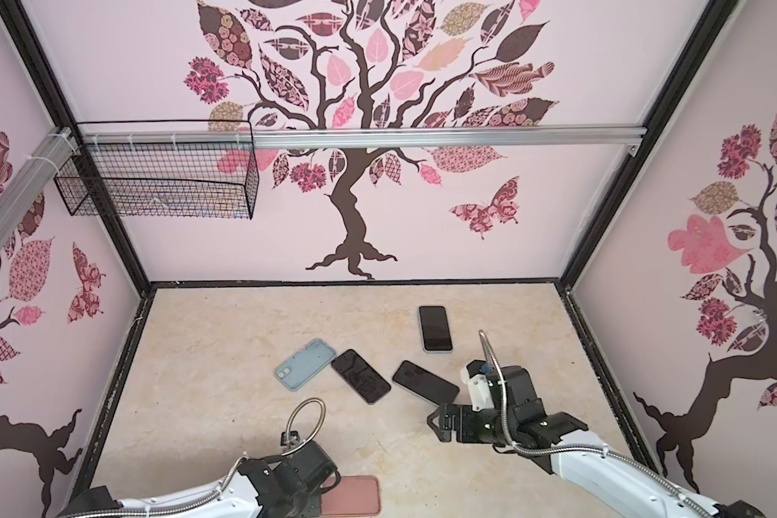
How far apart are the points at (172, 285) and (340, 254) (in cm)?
48.3
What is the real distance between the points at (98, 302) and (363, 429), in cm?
68.7
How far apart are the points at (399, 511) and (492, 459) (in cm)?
22.6
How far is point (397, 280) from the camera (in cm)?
127.5
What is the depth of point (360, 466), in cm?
90.9
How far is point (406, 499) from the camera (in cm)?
86.8
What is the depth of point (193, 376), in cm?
104.6
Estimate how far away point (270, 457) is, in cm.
68.1
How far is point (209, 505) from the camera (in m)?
0.527
